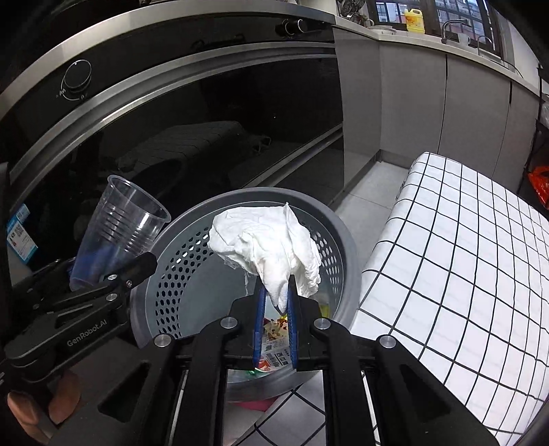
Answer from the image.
**Question:** depth of the crumpled white tissue at (268, 243)
I need it in cm. Number only.
**Answer:** 13.7

**Question:** closer to camera: the point at (319, 129) or the bin at (339, 236)?
**Answer:** bin at (339, 236)

**Question:** What is the direct line distance between the crumpled white tissue at (268, 243) and the bin at (339, 236) (cm)? Number only.
**Answer:** 10.1

**Question:** Are the camera and the point at (180, 348) separated by more than 15 cm? Return a boolean.
**Answer:** False

**Question:** depth of the point at (167, 125)
I need it in cm. Number only.
**Answer:** 26.8

